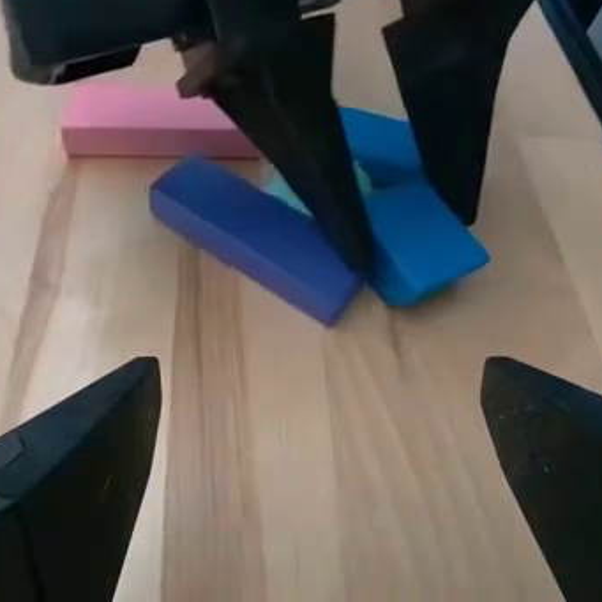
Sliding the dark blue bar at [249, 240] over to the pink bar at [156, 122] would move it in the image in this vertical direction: up.
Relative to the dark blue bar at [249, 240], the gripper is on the right.
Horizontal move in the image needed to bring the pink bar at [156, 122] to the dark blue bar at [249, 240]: right.
